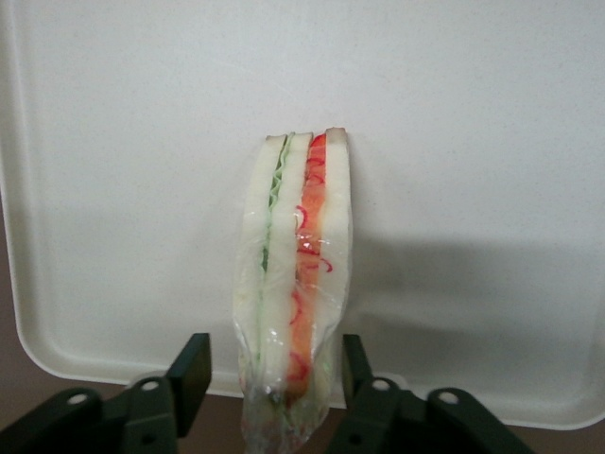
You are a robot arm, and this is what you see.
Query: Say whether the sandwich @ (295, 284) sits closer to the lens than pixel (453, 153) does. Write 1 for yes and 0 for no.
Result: 1
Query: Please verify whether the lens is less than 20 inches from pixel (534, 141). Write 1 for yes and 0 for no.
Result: 1
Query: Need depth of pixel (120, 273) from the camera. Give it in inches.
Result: 9.4 inches.
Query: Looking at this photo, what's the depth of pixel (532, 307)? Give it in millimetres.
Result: 215 millimetres.
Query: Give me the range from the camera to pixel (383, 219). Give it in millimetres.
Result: 212 millimetres.
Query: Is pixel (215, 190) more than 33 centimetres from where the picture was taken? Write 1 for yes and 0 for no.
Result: 0
